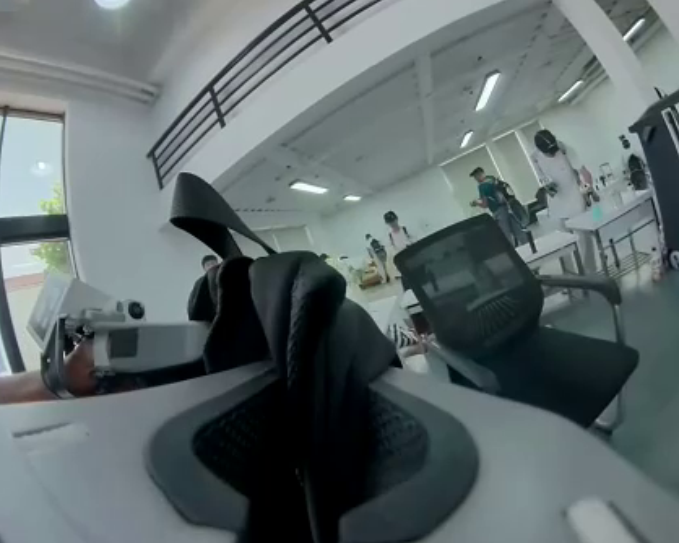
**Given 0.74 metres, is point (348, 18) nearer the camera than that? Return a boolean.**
False

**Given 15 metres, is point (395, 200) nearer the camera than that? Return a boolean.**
True

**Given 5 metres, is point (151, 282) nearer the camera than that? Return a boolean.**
True

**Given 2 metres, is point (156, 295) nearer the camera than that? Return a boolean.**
False

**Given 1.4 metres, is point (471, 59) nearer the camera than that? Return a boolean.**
False

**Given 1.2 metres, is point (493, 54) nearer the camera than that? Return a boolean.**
False

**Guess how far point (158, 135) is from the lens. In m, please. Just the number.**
3.13

